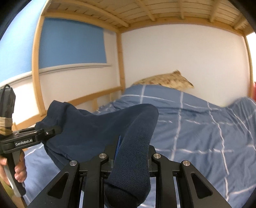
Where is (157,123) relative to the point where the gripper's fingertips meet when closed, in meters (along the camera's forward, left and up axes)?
(0.495, -0.186, -0.050)

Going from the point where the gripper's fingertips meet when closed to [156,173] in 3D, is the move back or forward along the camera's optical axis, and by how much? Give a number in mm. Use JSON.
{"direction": "back", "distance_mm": 64}

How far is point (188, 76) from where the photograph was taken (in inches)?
36.86

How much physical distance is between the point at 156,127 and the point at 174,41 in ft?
3.393

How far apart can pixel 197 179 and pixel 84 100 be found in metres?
0.945

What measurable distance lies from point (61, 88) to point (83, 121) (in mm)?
778

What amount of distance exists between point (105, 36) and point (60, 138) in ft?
4.579

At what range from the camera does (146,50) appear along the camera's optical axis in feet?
3.546

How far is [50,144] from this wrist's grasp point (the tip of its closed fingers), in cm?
14.9

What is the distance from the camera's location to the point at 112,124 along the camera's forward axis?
0.507 ft

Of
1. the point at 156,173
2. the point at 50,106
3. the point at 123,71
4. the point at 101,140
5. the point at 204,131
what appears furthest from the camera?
the point at 123,71

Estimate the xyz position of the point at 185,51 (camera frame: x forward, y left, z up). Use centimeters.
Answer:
(85.5, -64.8, 67.2)

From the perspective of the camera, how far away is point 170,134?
499 millimetres

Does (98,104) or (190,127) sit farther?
(98,104)

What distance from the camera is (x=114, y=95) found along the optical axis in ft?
4.131

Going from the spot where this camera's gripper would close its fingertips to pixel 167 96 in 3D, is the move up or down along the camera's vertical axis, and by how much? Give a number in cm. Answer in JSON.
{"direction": "up", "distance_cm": 14.3}

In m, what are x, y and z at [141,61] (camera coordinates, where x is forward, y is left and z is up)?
(1.157, -0.168, 0.630)

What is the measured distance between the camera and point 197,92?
923 mm

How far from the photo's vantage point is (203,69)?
2.650 feet

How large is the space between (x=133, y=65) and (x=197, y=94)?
0.900 m

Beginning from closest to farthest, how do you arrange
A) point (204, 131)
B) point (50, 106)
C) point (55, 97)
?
point (50, 106) < point (204, 131) < point (55, 97)

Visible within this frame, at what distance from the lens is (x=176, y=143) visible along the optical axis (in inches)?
17.25

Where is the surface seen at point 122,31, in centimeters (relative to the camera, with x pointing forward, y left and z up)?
(108.6, 10.5, 114.3)

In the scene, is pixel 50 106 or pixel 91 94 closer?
pixel 50 106

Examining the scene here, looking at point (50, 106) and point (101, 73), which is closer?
point (50, 106)

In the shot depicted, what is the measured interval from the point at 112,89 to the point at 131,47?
0.652 metres

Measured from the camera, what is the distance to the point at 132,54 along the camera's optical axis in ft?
3.879
